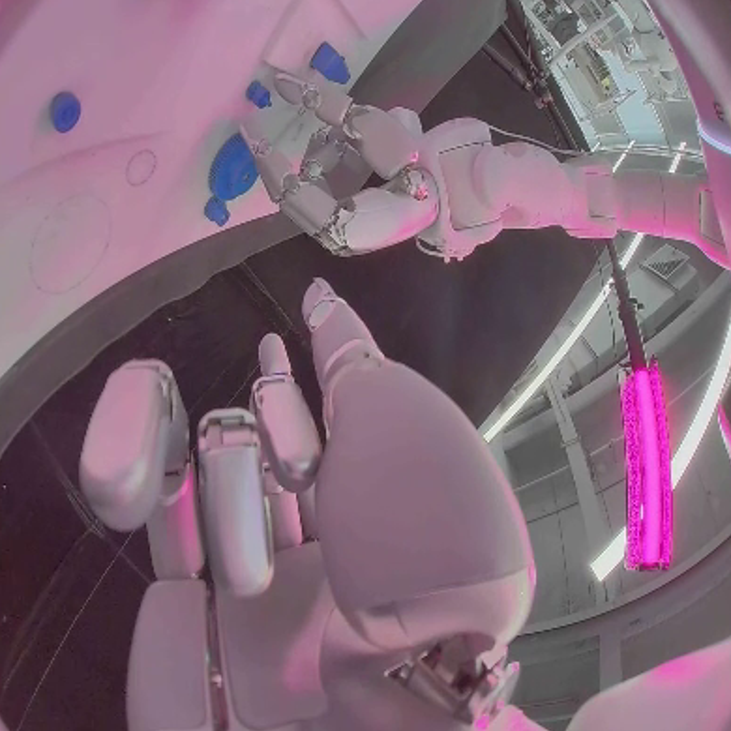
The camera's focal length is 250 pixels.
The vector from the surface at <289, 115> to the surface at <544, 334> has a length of 110.9 cm.
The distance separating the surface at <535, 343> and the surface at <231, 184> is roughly 115.1 cm.
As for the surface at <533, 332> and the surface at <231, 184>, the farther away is the surface at <533, 332>.
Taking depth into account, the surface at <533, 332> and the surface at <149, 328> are 139.1 cm apart.
